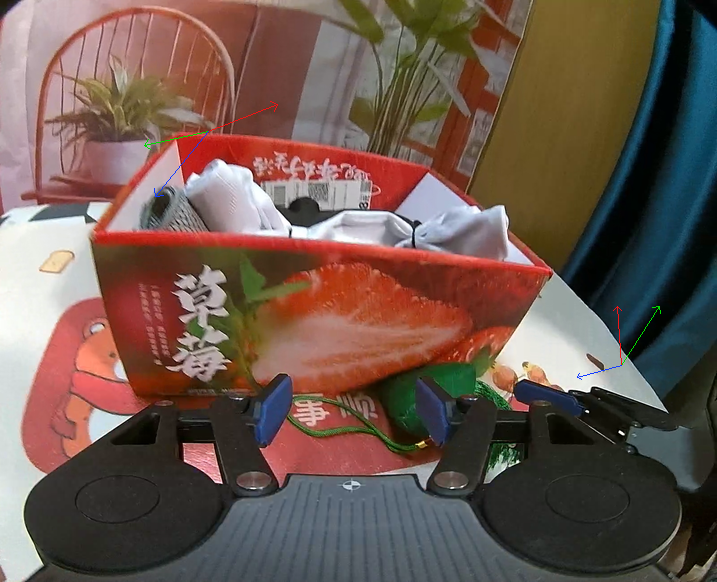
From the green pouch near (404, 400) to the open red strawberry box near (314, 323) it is 0.08 meters.
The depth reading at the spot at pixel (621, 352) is 0.42 meters.
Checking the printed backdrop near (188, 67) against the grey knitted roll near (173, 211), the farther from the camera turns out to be the printed backdrop.
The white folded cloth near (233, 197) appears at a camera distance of 0.19 meters.
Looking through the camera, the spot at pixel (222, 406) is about 0.09 meters away.
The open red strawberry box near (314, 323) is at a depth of 0.20 meters.
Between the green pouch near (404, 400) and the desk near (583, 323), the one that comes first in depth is the green pouch.
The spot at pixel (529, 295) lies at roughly 0.24 meters from the camera.
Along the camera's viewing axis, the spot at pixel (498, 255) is 0.25 meters out.
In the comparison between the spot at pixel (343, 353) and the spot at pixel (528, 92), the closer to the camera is the spot at pixel (343, 353).
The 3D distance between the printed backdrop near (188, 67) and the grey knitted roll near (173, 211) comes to 0.47 meters.
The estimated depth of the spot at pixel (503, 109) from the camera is 0.58 meters.
